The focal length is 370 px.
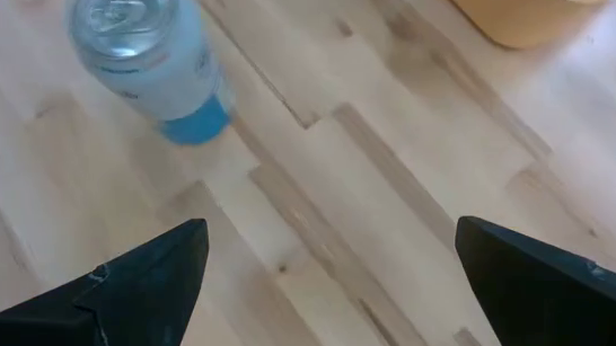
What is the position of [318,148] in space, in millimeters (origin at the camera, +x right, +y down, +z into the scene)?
(8, -19, 289)

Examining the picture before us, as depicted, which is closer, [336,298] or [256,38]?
[336,298]

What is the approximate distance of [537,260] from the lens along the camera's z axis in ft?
0.248

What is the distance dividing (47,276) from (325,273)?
0.203 metres

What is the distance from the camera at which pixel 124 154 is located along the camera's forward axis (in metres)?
0.287

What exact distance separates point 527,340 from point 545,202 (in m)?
0.241

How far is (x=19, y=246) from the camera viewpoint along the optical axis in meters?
0.270

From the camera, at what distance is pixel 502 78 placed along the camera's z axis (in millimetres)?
304

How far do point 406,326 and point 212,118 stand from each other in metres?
0.201

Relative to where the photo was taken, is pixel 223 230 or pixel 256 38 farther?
pixel 256 38

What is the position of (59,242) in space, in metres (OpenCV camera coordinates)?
(-0.186, 0.052, 0.271)

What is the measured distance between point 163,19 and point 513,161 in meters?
0.265

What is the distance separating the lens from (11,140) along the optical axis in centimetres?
28.9

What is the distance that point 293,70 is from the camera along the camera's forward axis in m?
0.305

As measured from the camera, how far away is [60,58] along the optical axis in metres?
0.306

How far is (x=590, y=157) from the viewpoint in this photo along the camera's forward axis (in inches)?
11.34

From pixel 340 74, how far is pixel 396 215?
123 millimetres

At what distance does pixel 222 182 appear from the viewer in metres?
0.282

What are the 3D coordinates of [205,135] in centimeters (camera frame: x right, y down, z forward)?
(-7.7, -2.8, 27.7)

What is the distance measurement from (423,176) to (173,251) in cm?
23.5

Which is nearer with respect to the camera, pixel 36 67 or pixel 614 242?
pixel 614 242

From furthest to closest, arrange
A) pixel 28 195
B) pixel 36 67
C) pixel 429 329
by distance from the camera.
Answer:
pixel 36 67 → pixel 28 195 → pixel 429 329

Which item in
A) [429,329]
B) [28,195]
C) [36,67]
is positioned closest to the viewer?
[429,329]
